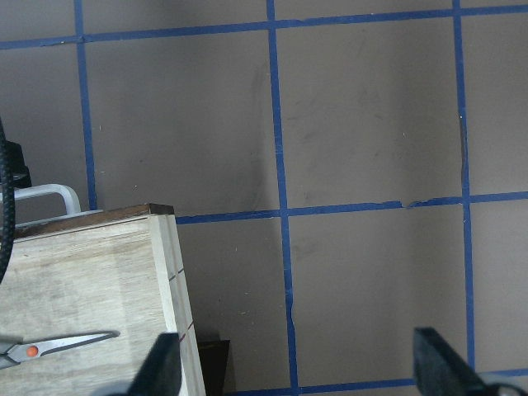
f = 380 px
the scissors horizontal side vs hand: Left
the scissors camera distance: 365 millimeters
